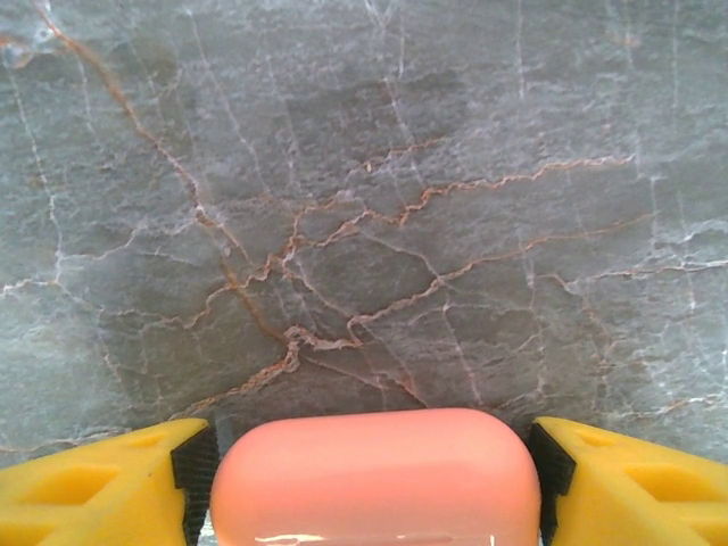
Query: I'm checking: the pink case @ (375, 491) further than 0.1 m from the camera?
Result: nope
Query: Please determine how far apart the spot at (389, 504) and the pink case @ (375, 491) are. Tell me briefly.
Result: The spot at (389, 504) and the pink case @ (375, 491) sit about 0.003 m from each other.
Query: how far between the spot at (493, 395) and the spot at (556, 79)
Tell me briefly.
Result: A string stretched from the spot at (493, 395) to the spot at (556, 79) would measure 0.059 m.
Query: Please determine how far apart the spot at (532, 274) and the spot at (662, 437) are. Tell me briefly.
Result: The real-world distance between the spot at (532, 274) and the spot at (662, 437) is approximately 0.047 m.
